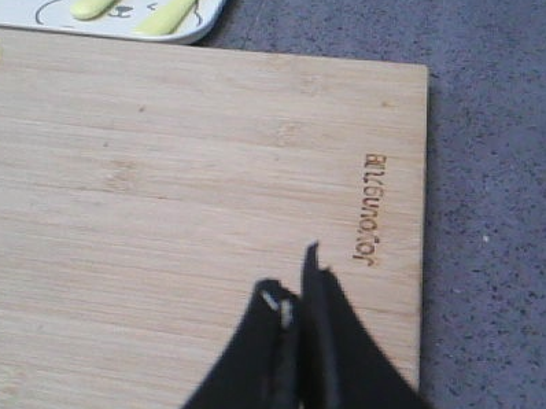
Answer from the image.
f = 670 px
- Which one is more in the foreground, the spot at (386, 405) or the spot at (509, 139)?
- the spot at (386, 405)
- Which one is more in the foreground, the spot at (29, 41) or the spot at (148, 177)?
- the spot at (148, 177)
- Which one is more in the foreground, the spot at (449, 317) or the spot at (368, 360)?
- the spot at (368, 360)
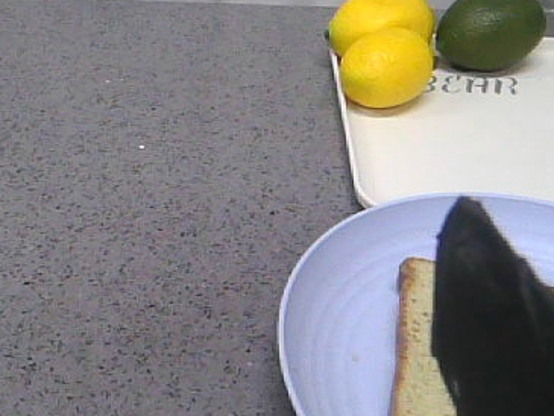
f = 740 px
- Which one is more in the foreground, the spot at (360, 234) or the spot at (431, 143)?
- the spot at (360, 234)
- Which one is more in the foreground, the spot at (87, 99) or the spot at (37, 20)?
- the spot at (87, 99)
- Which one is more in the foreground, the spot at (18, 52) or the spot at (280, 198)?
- the spot at (280, 198)
